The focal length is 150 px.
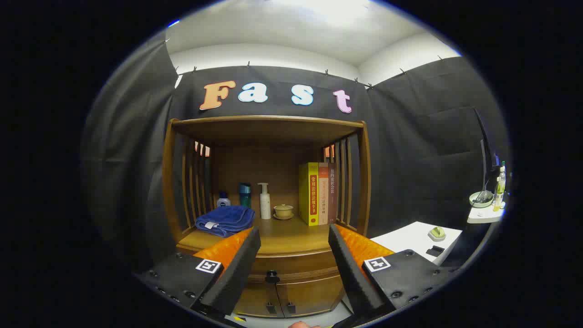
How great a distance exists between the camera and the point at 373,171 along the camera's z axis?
4.505ft

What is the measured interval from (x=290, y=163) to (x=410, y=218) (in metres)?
1.281

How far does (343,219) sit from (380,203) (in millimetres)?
1074

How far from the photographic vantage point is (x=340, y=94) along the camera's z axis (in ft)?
4.613

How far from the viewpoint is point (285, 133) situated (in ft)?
1.672

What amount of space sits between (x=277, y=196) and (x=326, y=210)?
263 millimetres

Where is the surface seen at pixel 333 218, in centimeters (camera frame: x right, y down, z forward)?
(14.7, 22.1, 54.7)

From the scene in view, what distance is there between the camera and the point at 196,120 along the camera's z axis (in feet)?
1.088

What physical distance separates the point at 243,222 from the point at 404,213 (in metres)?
1.429

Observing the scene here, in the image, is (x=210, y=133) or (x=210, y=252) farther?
(x=210, y=133)

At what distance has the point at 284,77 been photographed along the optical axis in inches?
49.40

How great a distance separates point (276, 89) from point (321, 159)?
985 mm

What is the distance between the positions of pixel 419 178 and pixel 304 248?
4.205 ft

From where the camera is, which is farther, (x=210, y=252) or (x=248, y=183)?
(x=248, y=183)

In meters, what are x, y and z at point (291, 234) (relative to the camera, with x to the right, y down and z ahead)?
(-0.015, 0.250, 0.461)

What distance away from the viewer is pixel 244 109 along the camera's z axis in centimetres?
111.6

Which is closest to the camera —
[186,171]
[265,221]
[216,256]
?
[216,256]

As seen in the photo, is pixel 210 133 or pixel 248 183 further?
pixel 248 183

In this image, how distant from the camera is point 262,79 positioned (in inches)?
46.79

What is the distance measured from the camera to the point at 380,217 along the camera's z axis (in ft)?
4.323

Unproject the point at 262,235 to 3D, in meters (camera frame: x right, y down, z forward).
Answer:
(-0.114, 0.251, 0.447)

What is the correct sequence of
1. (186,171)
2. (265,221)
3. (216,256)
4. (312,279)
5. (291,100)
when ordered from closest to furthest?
(216,256)
(312,279)
(186,171)
(265,221)
(291,100)

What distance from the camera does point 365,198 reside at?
15.20 inches
